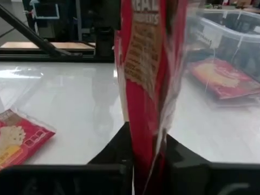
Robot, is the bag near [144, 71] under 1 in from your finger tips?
No
